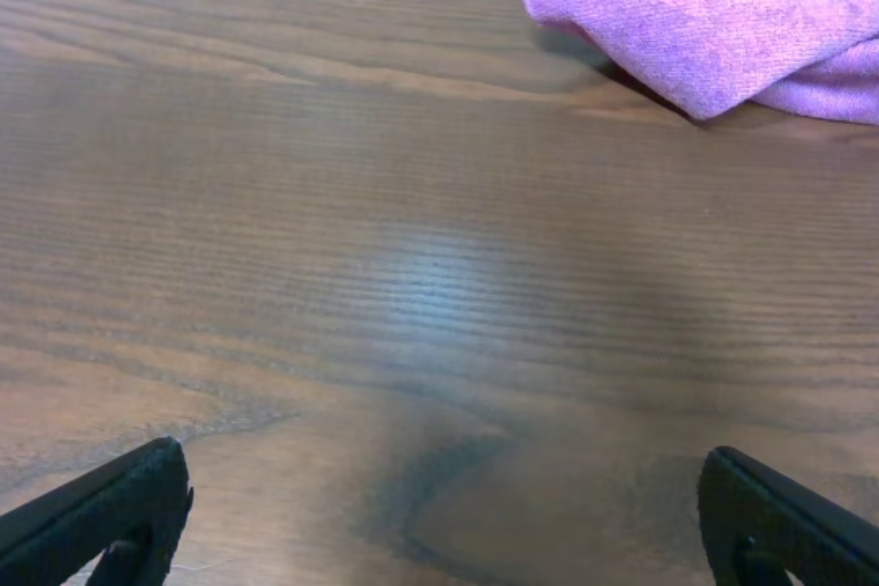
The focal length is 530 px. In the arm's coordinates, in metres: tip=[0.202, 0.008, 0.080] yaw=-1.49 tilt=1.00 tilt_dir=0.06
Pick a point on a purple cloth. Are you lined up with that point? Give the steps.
Purple cloth: pixel (839, 59)
Going straight down, the gripper lands at: (427, 549)
Gap right in the image ≈ 0.197 m
Gap up in the image ≈ 0.214 m
Image right, in the arm's axes = (cos(yaw), sin(yaw)) = (cos(-1.49), sin(-1.49)) = (0.081, -0.997)
Image up, in the arm's axes = (-sin(yaw), cos(yaw)) = (0.997, 0.081)
Move = gap right * image right + gap up * image up = 0.197 * (0.081, -0.997) + 0.214 * (0.997, 0.081) = (0.229, -0.179) m
Target = tip + move = (0.202, 0.008) + (0.229, -0.179) = (0.431, -0.171) m
Distance to move = sqrt(0.229^2 + (-0.179)^2) = 0.291 m
Lined up (within 0.02 m)? 0.291 >= 0.02, so no
